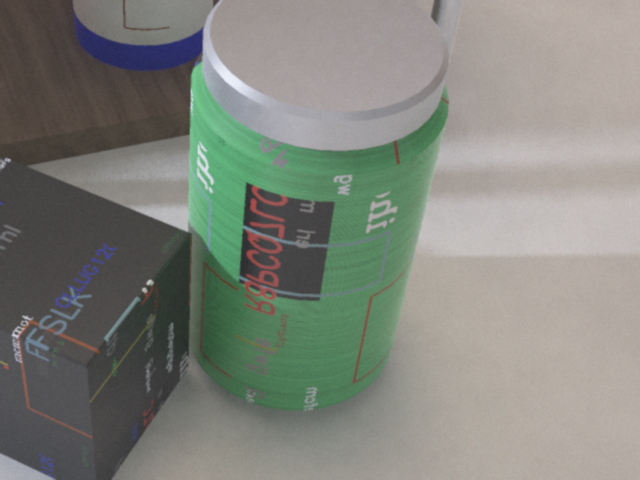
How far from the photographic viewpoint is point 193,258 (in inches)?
15.42

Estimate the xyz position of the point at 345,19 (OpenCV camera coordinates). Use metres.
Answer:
(0.008, -0.069, 0.350)

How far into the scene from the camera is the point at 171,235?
1.222ft

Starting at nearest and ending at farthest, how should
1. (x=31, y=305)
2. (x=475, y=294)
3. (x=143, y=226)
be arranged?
(x=31, y=305) → (x=143, y=226) → (x=475, y=294)

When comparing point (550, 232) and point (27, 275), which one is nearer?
point (27, 275)

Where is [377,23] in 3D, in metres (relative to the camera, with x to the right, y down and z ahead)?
(0.018, -0.068, 0.350)

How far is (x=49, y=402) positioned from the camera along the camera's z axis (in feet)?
1.17

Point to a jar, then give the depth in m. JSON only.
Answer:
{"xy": [308, 190], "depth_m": 0.333}

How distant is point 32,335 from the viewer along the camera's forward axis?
338 mm

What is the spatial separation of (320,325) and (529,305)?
12.7 cm

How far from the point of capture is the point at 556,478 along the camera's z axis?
0.41 meters

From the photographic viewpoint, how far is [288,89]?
322 millimetres

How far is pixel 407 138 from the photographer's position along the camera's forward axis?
33.7cm

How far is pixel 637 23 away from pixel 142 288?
385 millimetres

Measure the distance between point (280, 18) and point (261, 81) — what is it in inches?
1.28

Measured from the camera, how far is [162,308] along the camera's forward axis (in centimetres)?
37.5

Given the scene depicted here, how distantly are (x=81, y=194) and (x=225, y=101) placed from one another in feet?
0.26
